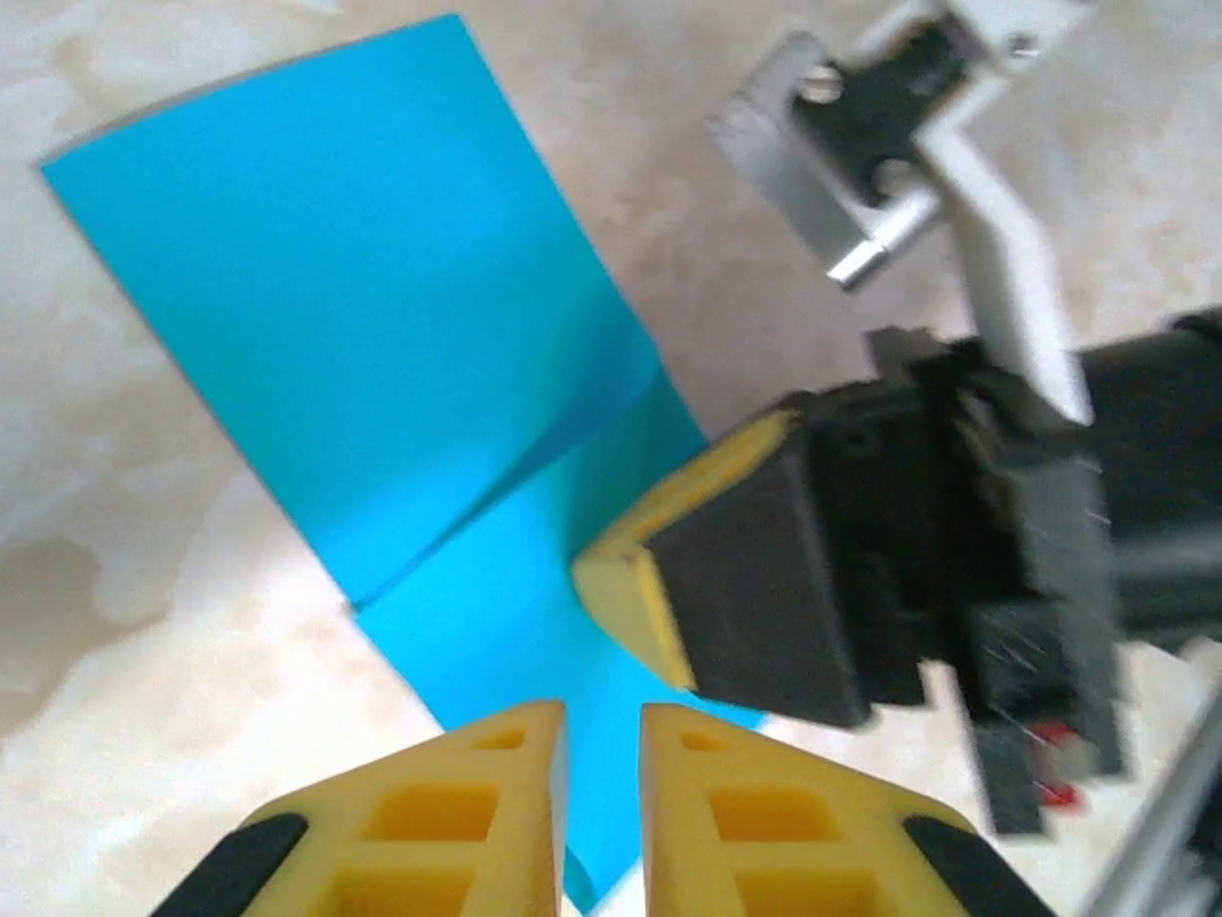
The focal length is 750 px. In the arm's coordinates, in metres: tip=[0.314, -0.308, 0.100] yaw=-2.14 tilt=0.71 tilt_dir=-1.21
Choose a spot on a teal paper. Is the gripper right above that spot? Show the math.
Teal paper: pixel (340, 234)
Where the gripper would land: (432, 649)
Gap right in the picture ≈ -0.024 m
Gap up in the picture ≈ 0.091 m
Picture right, in the arm's axes = (cos(yaw), sin(yaw)) = (cos(-2.14), sin(-2.14)) = (-0.539, -0.842)
Picture up, in the arm's axes = (-sin(yaw), cos(yaw)) = (0.842, -0.539)
Move = gap right × picture right + gap up × picture up = -0.024 × (-0.539, -0.842) + 0.091 × (0.842, -0.539) = (0.090, -0.029) m
New position = tip + move = (0.314, -0.308) + (0.090, -0.029) = (0.404, -0.337) m
Length of the move = √(0.090² + (-0.029)²) = 0.095 m
Lined up (within 0.02 m)? 0.095 ≥ 0.02, so no
